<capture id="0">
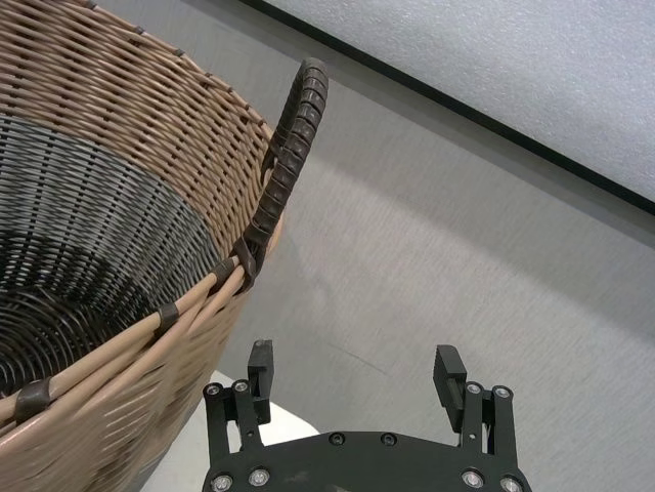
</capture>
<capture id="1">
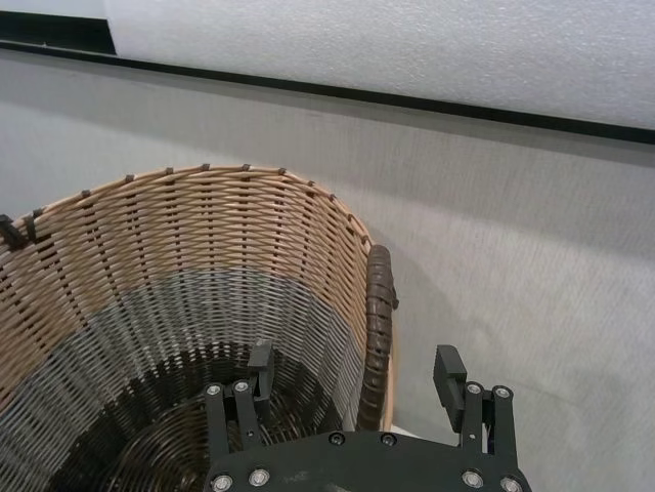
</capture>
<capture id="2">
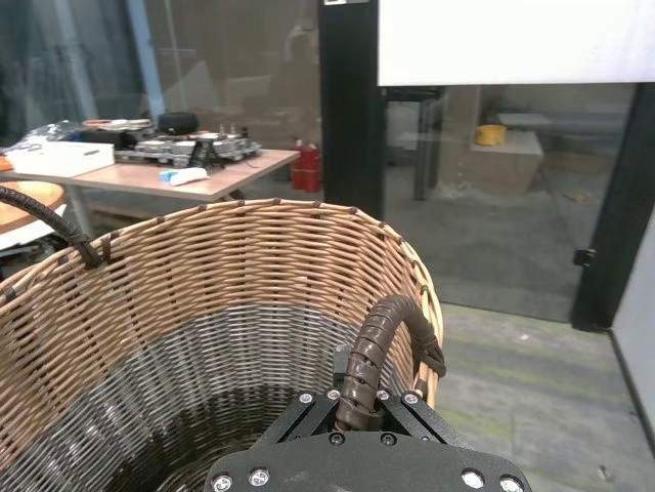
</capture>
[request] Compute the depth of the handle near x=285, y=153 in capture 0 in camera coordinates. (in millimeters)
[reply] 203 mm.
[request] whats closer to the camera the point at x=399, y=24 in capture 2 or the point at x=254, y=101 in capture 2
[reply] The point at x=399, y=24 in capture 2.
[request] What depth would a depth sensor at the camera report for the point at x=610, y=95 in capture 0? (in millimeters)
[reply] 388 mm.
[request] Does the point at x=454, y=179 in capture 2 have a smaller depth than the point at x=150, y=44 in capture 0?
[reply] No.
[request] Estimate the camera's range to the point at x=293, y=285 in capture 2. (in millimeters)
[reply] 439 mm.
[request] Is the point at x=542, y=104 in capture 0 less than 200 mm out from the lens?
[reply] No.
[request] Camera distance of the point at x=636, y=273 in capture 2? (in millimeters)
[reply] 1554 mm.
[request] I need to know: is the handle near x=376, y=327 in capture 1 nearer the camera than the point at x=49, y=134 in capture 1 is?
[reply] Yes.
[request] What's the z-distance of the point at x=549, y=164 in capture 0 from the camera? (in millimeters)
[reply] 444 mm.
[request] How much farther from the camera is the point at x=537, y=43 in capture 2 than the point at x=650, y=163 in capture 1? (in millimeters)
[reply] 994 mm.
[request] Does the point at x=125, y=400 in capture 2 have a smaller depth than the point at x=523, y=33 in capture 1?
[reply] No.
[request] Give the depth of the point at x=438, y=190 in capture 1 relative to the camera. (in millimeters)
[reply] 467 mm.
